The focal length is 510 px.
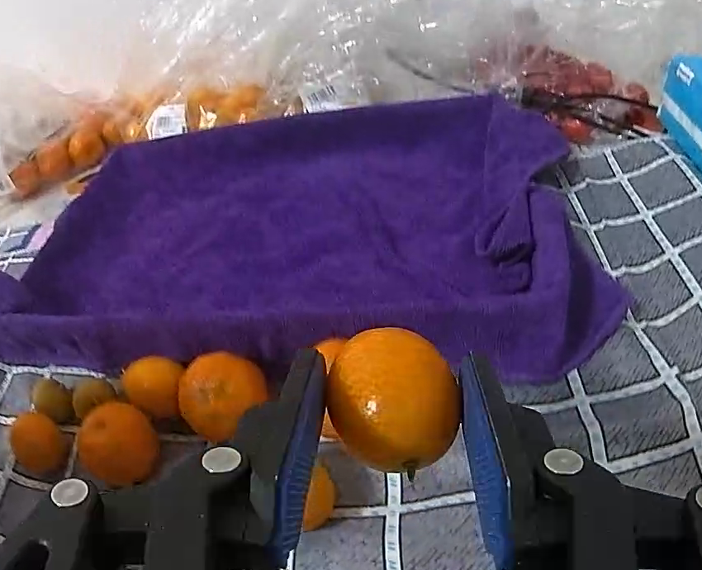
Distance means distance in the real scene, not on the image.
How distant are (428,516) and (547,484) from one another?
0.129 meters

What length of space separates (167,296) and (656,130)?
1.265 feet

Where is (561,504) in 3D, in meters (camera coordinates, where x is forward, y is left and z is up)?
(0.068, -0.031, -0.034)

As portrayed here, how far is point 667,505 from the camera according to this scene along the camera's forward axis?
0.211 feet

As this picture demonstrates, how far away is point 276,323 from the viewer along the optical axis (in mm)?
231

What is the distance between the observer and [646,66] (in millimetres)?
361

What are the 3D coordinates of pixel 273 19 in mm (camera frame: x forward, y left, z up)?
(406, 73, 233)

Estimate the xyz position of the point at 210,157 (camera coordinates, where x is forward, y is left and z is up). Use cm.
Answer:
(39.3, 11.5, 10.1)

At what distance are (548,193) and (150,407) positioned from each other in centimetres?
23.1

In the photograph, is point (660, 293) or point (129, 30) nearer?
point (660, 293)

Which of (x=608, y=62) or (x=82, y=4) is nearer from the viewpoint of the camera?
(x=608, y=62)

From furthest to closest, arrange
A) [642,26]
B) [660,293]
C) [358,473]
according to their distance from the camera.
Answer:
[642,26], [660,293], [358,473]

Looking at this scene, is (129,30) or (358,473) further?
(129,30)

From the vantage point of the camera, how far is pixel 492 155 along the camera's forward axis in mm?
311

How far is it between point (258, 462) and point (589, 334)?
0.619 ft

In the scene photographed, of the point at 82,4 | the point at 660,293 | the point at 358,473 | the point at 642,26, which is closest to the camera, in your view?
the point at 358,473

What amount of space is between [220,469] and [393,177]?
297 mm

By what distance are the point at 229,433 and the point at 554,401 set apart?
142mm

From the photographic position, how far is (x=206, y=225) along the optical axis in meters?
0.351

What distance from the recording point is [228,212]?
357mm

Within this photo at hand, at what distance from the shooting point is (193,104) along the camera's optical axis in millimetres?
432

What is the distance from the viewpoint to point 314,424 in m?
0.097

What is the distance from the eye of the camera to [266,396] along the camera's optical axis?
0.735 feet
